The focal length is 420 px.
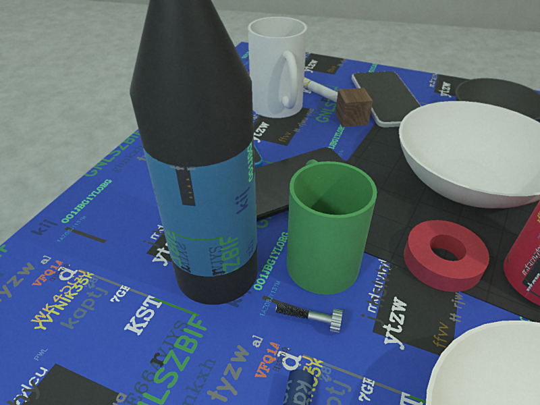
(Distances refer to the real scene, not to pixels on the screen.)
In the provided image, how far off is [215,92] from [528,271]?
0.962 ft

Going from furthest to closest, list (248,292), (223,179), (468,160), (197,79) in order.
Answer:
1. (468,160)
2. (248,292)
3. (223,179)
4. (197,79)

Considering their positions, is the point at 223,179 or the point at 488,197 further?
the point at 488,197

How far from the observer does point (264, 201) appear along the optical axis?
44.2 cm

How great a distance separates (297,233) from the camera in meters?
0.333

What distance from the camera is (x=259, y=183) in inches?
18.25

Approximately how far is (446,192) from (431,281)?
99 mm

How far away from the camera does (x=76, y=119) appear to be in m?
1.850

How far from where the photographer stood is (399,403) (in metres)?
0.298

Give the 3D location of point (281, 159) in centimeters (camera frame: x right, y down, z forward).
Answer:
(1.4, -5.3, 51.3)

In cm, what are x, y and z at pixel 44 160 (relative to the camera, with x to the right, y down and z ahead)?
(-88.2, -16.3, 162.7)

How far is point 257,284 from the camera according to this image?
1.230 ft

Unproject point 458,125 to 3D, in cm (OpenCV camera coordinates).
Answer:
(23.4, -9.5, 51.5)

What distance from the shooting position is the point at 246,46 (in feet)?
2.520

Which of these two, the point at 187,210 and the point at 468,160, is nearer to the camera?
the point at 187,210

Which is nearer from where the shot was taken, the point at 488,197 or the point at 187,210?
the point at 187,210

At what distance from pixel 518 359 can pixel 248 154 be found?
23.9 centimetres

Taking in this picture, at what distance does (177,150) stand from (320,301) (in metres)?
0.191

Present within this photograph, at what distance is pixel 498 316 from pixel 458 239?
0.242ft

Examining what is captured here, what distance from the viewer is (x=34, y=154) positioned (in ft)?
5.445

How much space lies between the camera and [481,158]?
1.648 feet

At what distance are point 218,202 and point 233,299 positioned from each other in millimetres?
116

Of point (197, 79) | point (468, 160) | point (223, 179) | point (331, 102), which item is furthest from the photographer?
point (331, 102)
